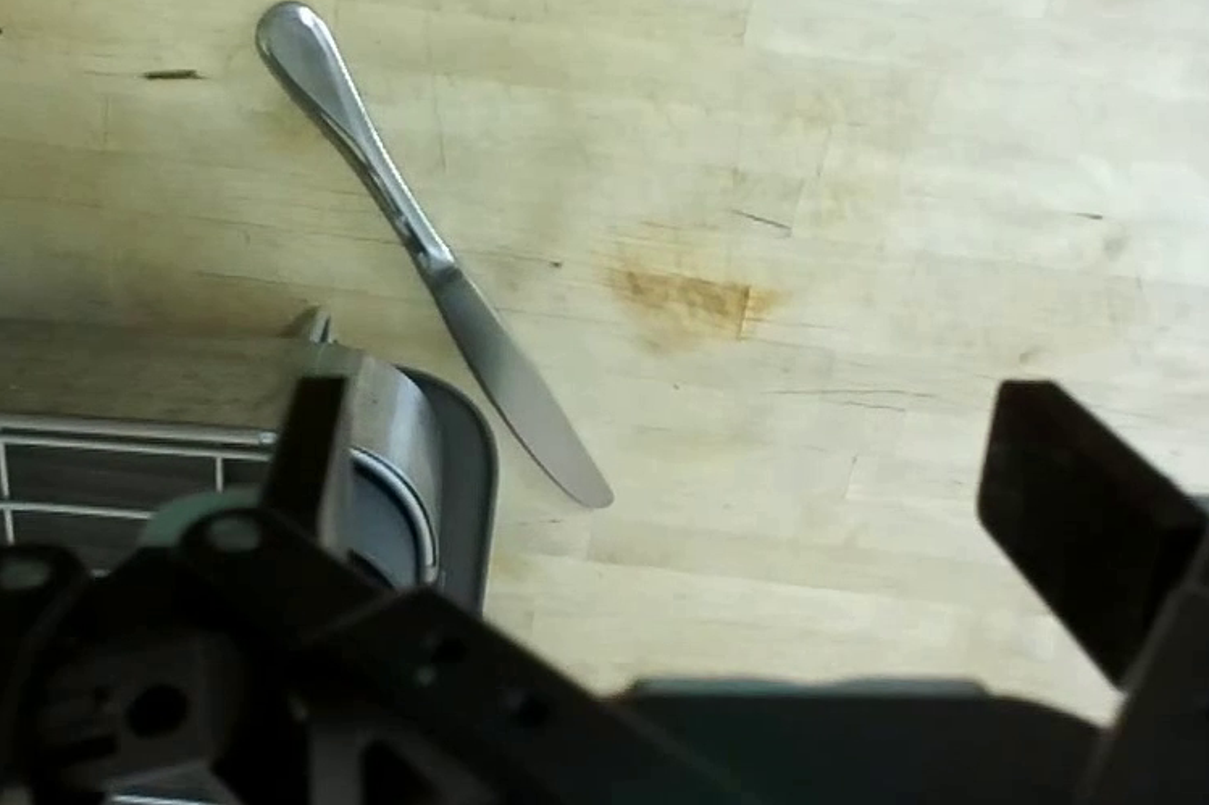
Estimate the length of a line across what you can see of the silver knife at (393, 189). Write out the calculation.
Actual size ≈ 24.8 cm
Edge pixels: (272, 9), (604, 505)
Apparent size = √((604 - 272)² + (505 - 9)²) = 597 px
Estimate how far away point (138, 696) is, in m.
0.112
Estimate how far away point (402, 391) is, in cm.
42.5
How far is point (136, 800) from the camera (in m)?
0.524
